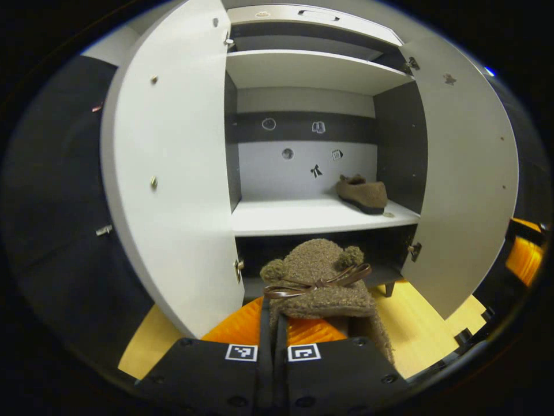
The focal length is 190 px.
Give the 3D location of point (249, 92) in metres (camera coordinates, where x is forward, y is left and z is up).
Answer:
(0.503, 0.091, 0.443)

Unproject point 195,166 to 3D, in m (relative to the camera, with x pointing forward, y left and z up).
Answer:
(0.190, 0.092, 0.054)

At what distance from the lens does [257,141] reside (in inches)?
22.48

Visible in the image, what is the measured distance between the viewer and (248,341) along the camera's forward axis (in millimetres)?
71

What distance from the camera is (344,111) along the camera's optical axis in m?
0.53

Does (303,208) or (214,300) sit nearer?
(214,300)

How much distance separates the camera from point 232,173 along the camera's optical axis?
47.3 centimetres

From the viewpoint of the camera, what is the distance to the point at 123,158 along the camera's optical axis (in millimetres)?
80

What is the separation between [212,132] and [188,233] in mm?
172

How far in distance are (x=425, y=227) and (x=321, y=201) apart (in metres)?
0.32

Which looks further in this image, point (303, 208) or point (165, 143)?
point (303, 208)

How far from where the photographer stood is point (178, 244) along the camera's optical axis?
0.15 meters

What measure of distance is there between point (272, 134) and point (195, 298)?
56.0 cm

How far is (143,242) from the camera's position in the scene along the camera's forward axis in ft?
0.33

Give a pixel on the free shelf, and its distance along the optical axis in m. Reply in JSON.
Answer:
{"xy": [296, 216], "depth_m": 0.429}

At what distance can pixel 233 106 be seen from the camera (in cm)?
46.6

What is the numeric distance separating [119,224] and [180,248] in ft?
0.24

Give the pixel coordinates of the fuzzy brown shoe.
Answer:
(317, 277)

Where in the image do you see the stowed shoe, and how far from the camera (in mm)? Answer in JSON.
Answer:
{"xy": [363, 193], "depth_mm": 430}
